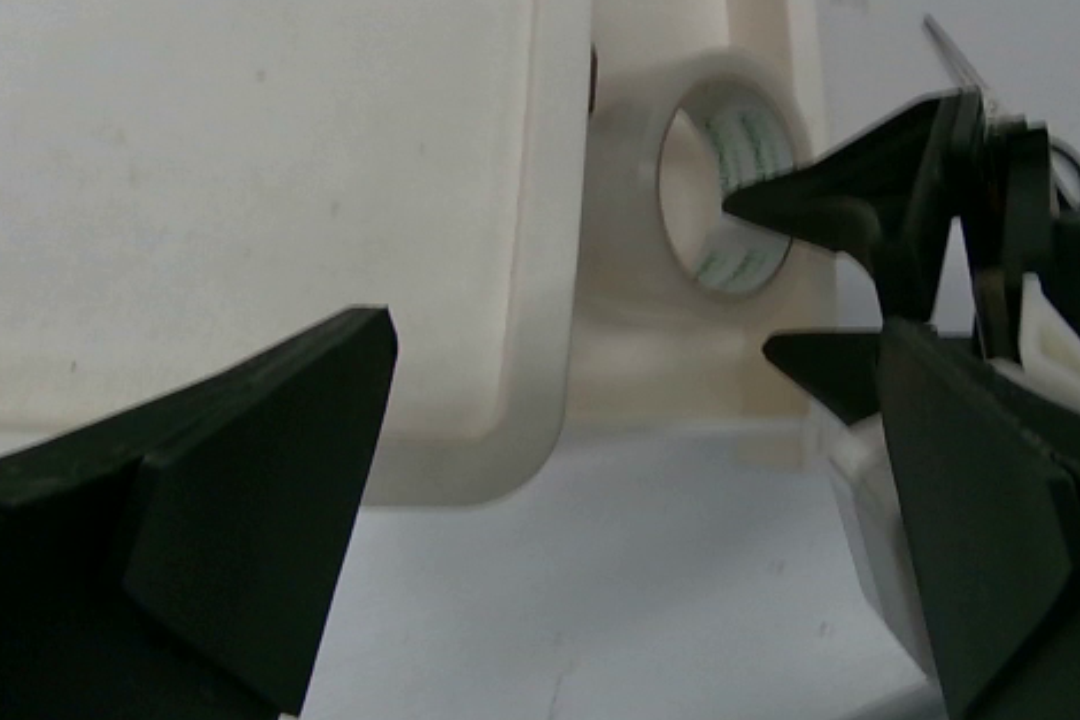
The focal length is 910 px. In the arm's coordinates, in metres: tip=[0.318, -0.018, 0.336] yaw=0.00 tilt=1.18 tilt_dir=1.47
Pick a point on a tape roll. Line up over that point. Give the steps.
Tape roll: pixel (646, 265)
Spot straight below the gripper: (565, 386)
Offset right in the picture ≈ 0.033 m
Offset up in the picture ≈ 0.048 m
Picture right, in the arm's axes = (cos(yaw), sin(yaw)) = (cos(0.00), sin(0.00)) = (1.000, 0.000)
Picture up, in the arm's axes = (-sin(yaw), cos(yaw)) = (0.000, 1.000)
Move = offset right × picture right + offset up × picture up = 0.033 × (1.000, 0.000) + 0.048 × (0.000, 1.000) = (0.033, 0.048) m
Target = tip + move = (0.318, -0.018) + (0.033, 0.048) = (0.351, 0.030) m
Length of the move = √(0.033² + 0.048²) = 0.058 m
Lined up before the move (within 0.02 m)? 0.058 ≥ 0.02, so no
